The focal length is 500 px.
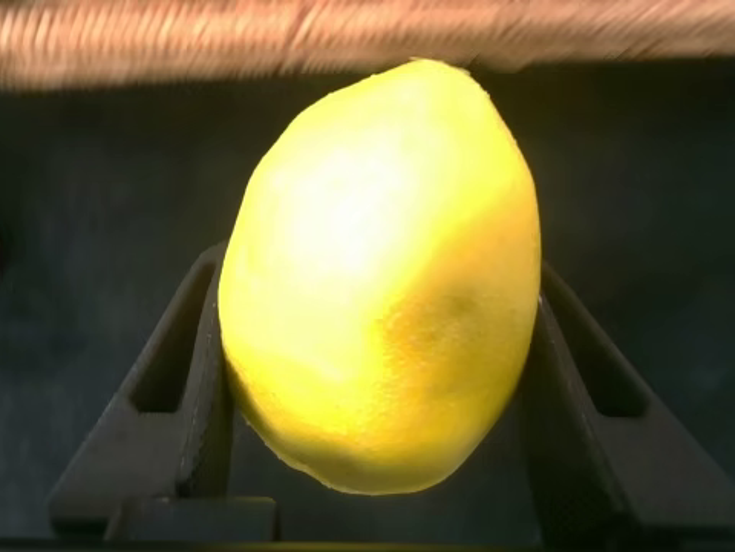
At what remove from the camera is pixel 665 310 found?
9.02 inches

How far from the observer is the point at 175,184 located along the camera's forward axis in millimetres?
196

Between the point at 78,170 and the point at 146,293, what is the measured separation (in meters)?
0.056

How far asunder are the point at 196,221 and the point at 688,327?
22.1cm

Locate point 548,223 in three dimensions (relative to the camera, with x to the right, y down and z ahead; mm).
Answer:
(75, -22, 215)

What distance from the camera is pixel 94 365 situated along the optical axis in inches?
8.33

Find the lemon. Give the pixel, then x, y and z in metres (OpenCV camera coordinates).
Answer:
(378, 276), at (0.002, 0.000, 0.080)

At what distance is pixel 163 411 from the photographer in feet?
0.298

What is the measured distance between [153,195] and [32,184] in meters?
0.049

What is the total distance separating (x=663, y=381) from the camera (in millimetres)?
238

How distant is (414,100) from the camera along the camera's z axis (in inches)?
3.55

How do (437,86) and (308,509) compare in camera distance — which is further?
(308,509)

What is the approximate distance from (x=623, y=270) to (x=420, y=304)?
0.174m

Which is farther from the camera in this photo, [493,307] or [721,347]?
[721,347]

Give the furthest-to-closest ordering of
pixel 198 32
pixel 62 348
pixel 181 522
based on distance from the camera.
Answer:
pixel 62 348 → pixel 198 32 → pixel 181 522

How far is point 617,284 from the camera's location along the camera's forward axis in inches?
8.81

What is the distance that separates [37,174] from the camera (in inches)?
7.45

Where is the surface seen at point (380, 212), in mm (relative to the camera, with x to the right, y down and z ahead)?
(2, -10, 82)
